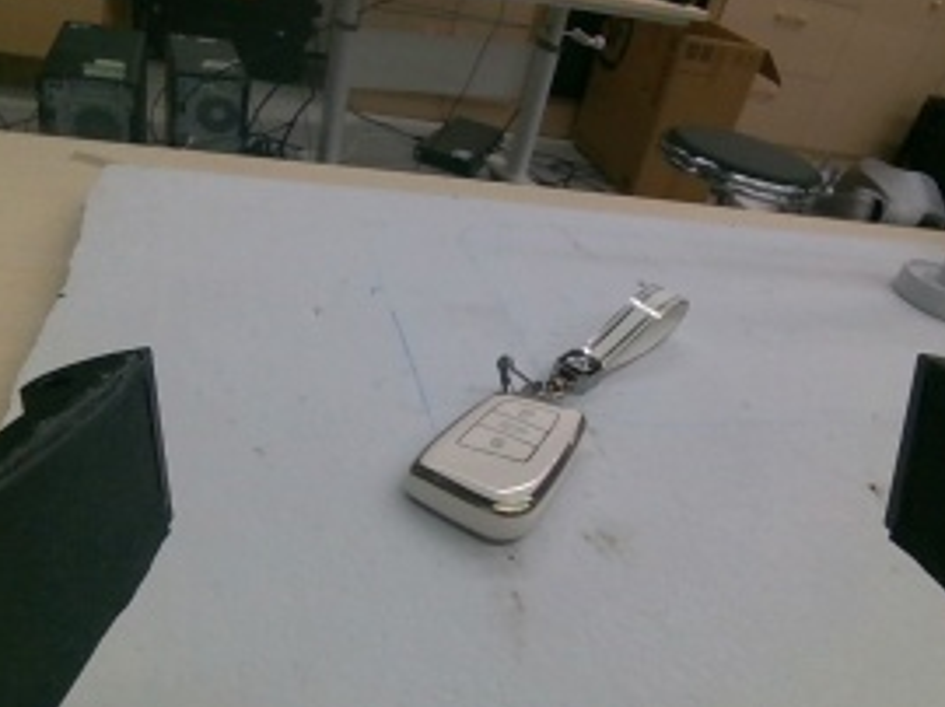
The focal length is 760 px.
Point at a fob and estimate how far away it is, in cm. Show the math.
Position in the image: (484, 470)
Endpoints: (447, 431), (552, 487)
Size in the image = sqrt((552 - 447)^2 + (487 - 431)^2) = 119 px
Real size: about 3.8 cm
Depth = focal length * real size / size in the image = 760 * 3.8 / 119 = 24.3 cm
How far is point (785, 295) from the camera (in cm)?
43.4
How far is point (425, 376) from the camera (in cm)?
29.5
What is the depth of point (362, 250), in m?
0.37
